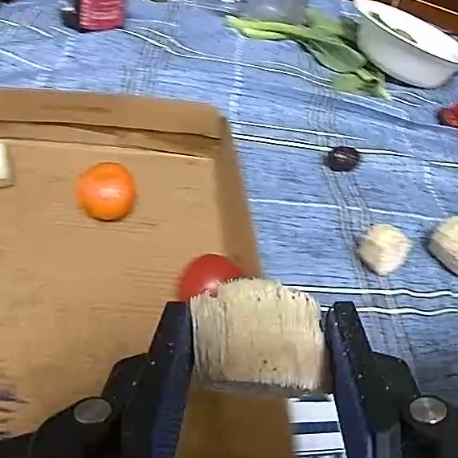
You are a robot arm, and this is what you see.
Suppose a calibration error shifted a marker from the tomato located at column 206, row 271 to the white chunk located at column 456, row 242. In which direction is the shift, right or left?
right
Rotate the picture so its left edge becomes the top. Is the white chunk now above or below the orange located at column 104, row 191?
below
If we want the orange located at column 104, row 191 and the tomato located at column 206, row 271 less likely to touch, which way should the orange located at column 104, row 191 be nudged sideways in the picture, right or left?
left
